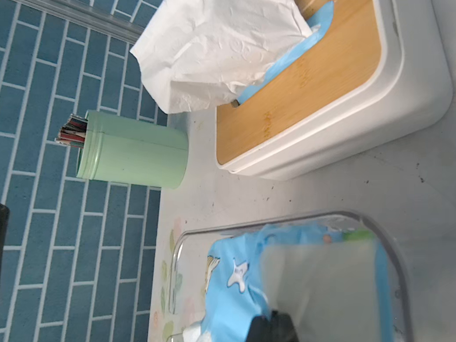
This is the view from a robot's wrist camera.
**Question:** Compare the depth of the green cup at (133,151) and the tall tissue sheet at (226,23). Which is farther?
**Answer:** The green cup.

